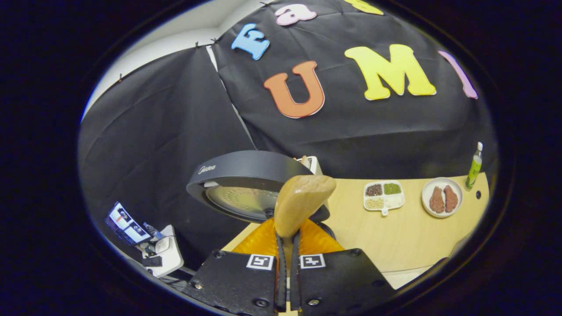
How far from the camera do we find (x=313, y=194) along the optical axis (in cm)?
7.8

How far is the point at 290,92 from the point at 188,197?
1145 mm

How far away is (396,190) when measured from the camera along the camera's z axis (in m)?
0.41

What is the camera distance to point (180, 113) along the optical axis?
714 mm

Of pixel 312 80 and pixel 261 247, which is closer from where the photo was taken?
pixel 261 247

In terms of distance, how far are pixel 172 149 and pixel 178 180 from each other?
0.28 m

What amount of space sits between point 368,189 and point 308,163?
293mm

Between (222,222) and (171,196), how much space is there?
532mm

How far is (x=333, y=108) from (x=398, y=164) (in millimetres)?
449

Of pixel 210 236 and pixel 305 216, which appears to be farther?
pixel 210 236

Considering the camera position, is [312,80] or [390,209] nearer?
[390,209]

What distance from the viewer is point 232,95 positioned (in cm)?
76.5

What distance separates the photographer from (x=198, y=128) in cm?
76.1

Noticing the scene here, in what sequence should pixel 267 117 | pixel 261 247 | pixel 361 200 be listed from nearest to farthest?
1. pixel 261 247
2. pixel 361 200
3. pixel 267 117

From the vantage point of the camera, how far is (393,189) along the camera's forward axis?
0.43 meters

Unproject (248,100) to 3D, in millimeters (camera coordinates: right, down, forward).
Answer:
(-209, -412, 754)

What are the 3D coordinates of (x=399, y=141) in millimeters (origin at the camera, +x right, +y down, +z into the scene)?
(529, -100, 473)

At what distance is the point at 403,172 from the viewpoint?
513mm

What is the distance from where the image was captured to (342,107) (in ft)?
1.85

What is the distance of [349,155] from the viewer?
2.174 feet

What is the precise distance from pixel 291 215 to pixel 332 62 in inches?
27.59

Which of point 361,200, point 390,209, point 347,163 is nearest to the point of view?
point 390,209

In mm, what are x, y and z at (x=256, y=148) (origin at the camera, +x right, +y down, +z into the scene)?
(-182, -97, 930)
